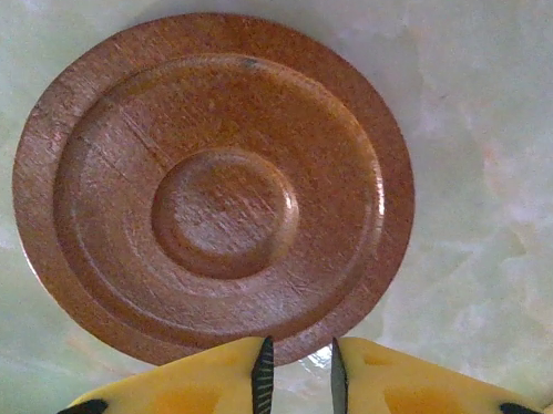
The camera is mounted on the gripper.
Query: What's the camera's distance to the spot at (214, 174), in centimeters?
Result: 12.2 cm
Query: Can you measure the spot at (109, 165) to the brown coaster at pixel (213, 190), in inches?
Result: 1.1 in
